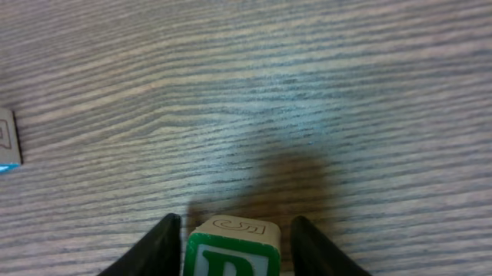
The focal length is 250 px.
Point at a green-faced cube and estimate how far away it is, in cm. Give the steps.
Pixel: (233, 248)
Opposite edges: (187, 245), (279, 245)
Size in pixels = 279 - 187 = 92 px
Actual size ≈ 2.9 cm
Depth = focal length · actual size / size in pixels = 250 · 2.9 / 92 = 7.9 cm
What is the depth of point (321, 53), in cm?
11.2
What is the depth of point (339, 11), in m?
0.113
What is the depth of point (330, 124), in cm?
10.7
